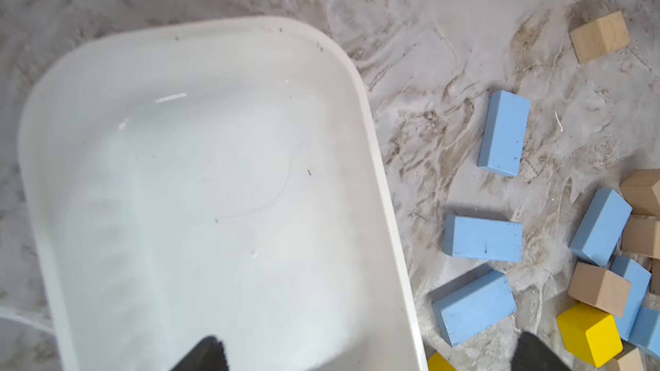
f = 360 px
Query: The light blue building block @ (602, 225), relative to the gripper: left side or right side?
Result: right
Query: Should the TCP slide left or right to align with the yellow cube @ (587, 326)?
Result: right
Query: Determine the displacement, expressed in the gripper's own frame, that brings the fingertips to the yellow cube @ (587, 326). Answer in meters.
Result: right: 0.172 m, then down: 0.160 m, then forward: 0.131 m
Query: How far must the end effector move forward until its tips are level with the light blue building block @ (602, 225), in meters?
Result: roughly 0.184 m
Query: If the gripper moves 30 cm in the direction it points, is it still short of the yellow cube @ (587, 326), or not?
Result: no
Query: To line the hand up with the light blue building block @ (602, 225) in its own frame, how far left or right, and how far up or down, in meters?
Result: right: 0.200 m, then down: 0.110 m
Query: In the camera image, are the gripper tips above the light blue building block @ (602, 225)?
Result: no
